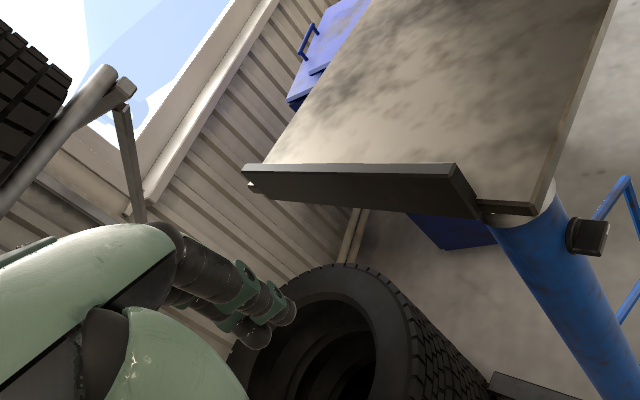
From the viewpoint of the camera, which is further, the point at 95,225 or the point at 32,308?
the point at 95,225

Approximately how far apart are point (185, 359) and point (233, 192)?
62.16 inches

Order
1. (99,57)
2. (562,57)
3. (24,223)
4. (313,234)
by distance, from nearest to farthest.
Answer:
(562,57) → (24,223) → (313,234) → (99,57)

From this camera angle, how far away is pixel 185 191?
1471 mm

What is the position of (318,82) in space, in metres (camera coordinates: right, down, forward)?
(-0.002, -0.120, 0.457)

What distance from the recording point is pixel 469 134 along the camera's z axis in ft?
0.904

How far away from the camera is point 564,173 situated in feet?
5.614

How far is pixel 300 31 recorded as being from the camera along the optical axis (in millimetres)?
2077

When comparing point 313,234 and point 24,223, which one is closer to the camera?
point 24,223

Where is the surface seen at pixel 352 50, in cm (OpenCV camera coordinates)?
(3.3, -15.2, 45.5)

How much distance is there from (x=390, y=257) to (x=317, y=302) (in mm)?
684

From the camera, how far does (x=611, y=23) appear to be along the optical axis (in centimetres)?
204.5

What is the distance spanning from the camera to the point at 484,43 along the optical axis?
32.5 centimetres

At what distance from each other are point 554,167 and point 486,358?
140.3 centimetres

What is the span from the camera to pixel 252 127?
176.7cm

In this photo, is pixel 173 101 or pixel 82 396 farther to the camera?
pixel 173 101

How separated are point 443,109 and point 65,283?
0.276 m

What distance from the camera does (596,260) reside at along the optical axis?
4.733 feet

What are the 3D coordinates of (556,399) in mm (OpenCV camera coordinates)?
(596, 503, 1131)

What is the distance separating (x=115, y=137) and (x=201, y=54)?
5.827 meters

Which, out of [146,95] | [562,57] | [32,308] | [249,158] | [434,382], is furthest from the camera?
[146,95]

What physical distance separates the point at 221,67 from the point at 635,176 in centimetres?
152.0

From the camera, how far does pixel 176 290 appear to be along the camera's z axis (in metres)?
0.144
